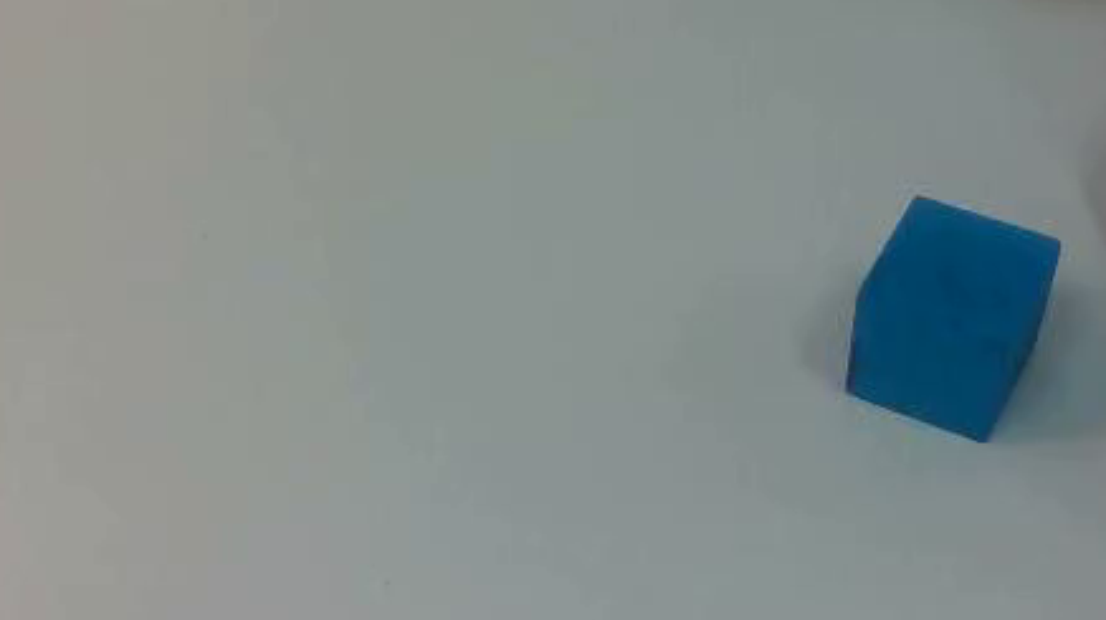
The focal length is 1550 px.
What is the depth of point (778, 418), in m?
0.504
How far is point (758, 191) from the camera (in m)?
0.575
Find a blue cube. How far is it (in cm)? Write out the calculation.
Pixel: (957, 287)
Edge pixels: (914, 416), (981, 215)
Span in pixels = √((981 - 914)² + (416 - 215)²) = 212 px
Physical span ≈ 6.7 cm
Distance = focal length · physical span / span in pixels = 1550 · 6.7 / 212 = 49.0 cm
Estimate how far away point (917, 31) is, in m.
0.633
